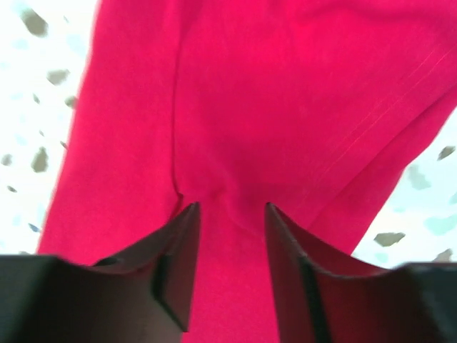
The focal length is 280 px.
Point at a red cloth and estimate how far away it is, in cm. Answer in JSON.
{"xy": [235, 105], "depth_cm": 18.5}
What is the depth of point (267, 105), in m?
0.182
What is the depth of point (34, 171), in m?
0.230
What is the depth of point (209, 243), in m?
0.214
